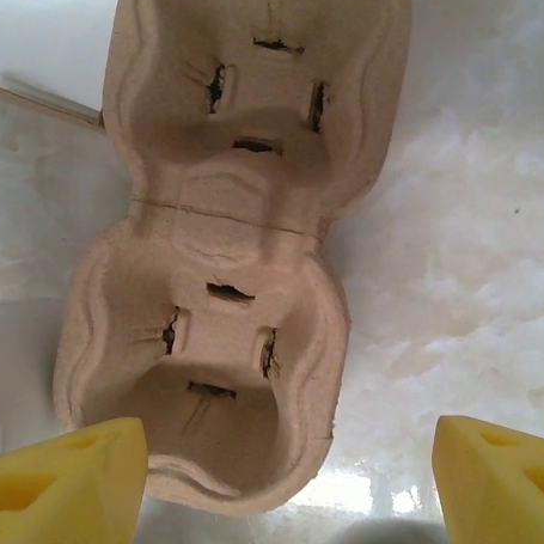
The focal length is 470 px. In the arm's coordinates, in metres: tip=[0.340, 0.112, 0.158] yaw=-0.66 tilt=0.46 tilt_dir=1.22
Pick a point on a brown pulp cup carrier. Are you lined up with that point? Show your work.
Brown pulp cup carrier: at (254, 84)
Spot straight below the gripper: (318, 362)
Gap right in the picture ≈ -0.030 m
Gap up in the picture ≈ 0.112 m
Picture right, in the arm's axes = (cos(yaw), sin(yaw)) = (cos(-0.66), sin(-0.66)) = (0.790, -0.613)
Picture up, in the arm's axes = (-sin(yaw), cos(yaw)) = (0.613, 0.790)
Move = gap right × picture right + gap up × picture up = -0.030 × (0.790, -0.613) + 0.112 × (0.613, 0.790) = (0.045, 0.107) m
Target = tip + move = (0.340, 0.112) + (0.045, 0.107) = (0.385, 0.219) m
Distance to move = √(0.045² + 0.107²) = 0.116 m
Lined up (within 0.02 m)? 0.116 ≥ 0.02, so no
